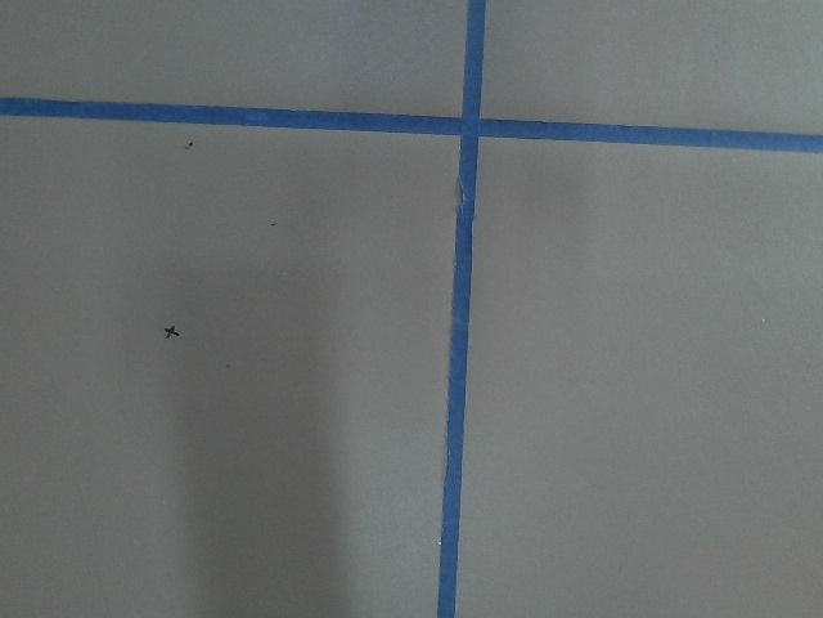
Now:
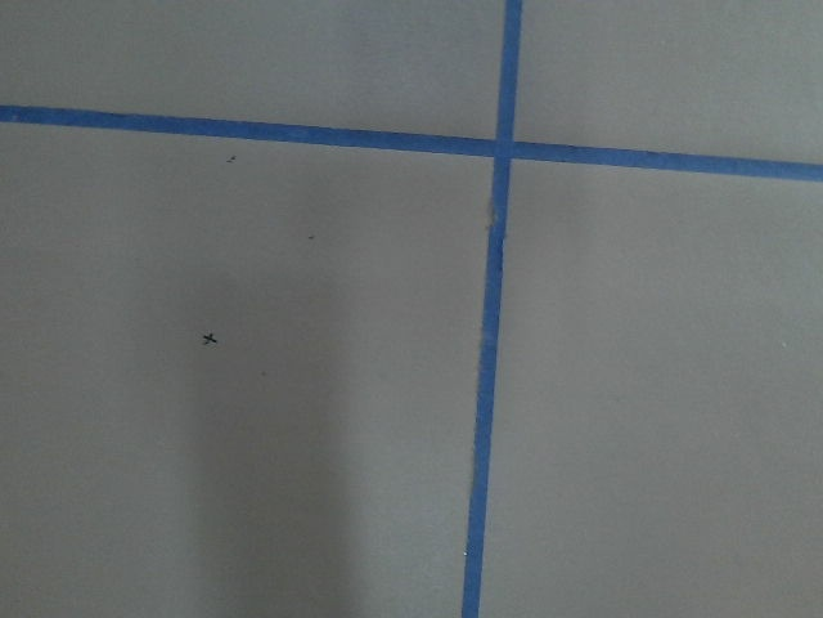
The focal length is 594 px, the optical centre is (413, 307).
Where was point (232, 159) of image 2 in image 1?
[190, 144]
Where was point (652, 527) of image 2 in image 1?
[632, 512]
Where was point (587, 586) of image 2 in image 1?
[566, 573]
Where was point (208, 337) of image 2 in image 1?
[170, 331]
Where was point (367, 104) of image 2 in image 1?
[327, 84]
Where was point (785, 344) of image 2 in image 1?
[765, 321]
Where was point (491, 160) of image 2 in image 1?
[458, 139]
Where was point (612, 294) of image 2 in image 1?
[585, 274]
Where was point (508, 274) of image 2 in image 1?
[478, 257]
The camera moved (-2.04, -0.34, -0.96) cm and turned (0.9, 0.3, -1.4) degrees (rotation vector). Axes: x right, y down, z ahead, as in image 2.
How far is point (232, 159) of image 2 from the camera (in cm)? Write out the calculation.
Same point in image 1: (190, 144)
Lens distortion: small
With the camera's turn undone = (190, 144) rotated by (-0.9, -0.3, 1.4) degrees = (191, 148)
Parallax in x = 191 − 232 = -41 px
Pixels from centre = 191 − 413 = -222 px
Depth = (focal length × move right − pixels from centre × move ahead) ÷ parallax = (594 × (-2.04) − (-222) × (-0.96)) ÷ (-41) = (-1211.76 − 213.12) ÷ (-41) = -1424.88 ÷ (-41) = 34.8 cm
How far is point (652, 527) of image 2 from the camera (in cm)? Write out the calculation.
Same point in image 1: (632, 512)
Lens distortion: small
With the camera's turn undone = (632, 512) rotated by (-0.9, -0.3, 1.4) degrees = (624, 527)
Parallax in x = 624 − 652 = -28 px
Pixels from centre = 624 − 413 = 211 px
Depth = (focal length × move right − pixels from centre × move ahead) ÷ parallax = (594 × (-2.04) − 211 × (-0.96)) ÷ (-28) = (-1211.76 − (-202.56)) ÷ (-28) = -1009.2 ÷ (-28) = 36.0 cm
